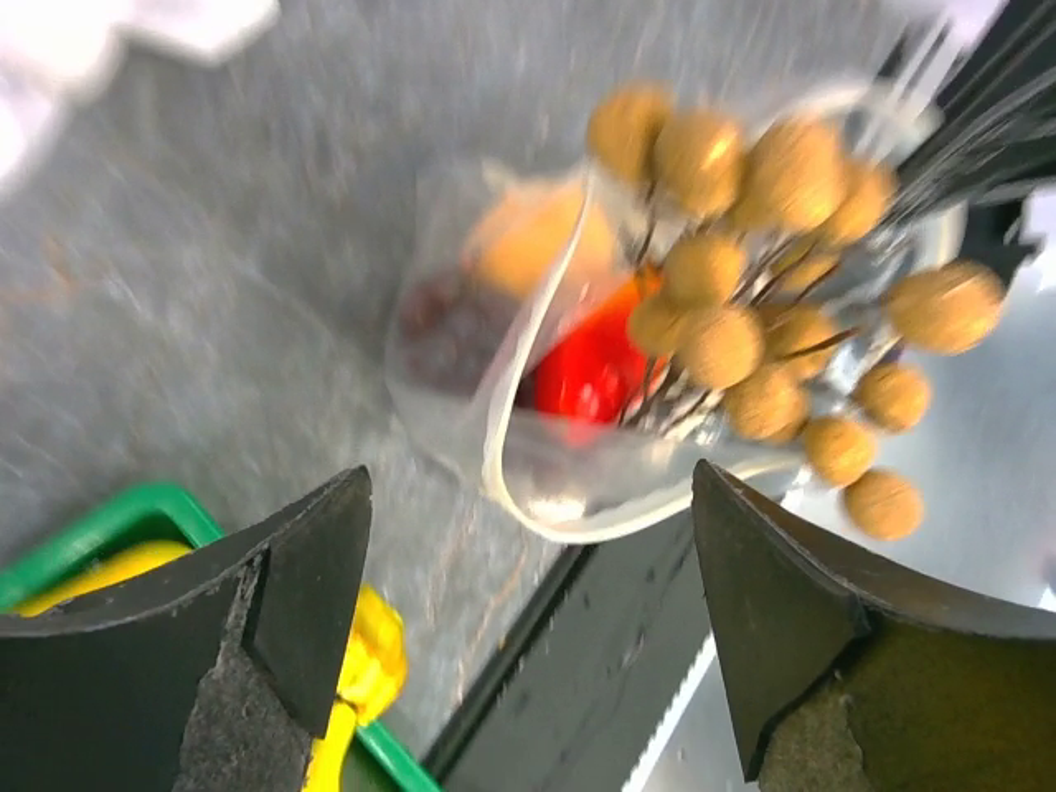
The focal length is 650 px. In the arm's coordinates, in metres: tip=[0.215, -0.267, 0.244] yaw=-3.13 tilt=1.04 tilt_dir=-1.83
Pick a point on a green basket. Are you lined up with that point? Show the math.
Green basket: at (149, 512)
Where the gripper would land if it went straight down: (362, 469)
Offset right in the picture ≈ -0.095 m
Offset up in the picture ≈ -0.016 m
Picture right, in the arm's axes = (cos(yaw), sin(yaw)) = (cos(-3.13), sin(-3.13)) = (-1.000, -0.012)
Picture up, in the arm's axes = (-sin(yaw), cos(yaw)) = (0.012, -1.000)
Move = offset right × picture right + offset up × picture up = -0.095 × (-1.000, -0.012) + (-0.016) × (0.012, -1.000) = (0.095, 0.017) m
New position = tip + move = (0.215, -0.267) + (0.095, 0.017) = (0.310, -0.250) m
Length of the move = √(0.095² + 0.017²) = 0.097 m
Lined up (within 0.02 m)? 0.097 ≥ 0.02, so no
